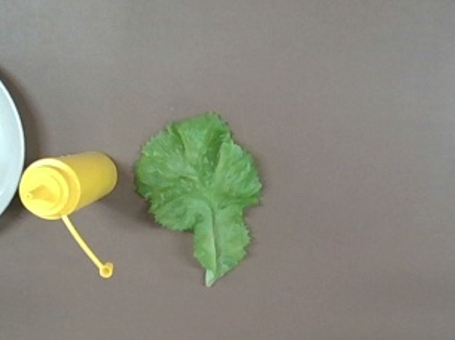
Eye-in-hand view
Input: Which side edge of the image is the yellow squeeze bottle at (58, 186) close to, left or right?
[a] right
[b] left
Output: b
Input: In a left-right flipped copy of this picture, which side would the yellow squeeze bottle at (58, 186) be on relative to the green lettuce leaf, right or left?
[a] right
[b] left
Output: a
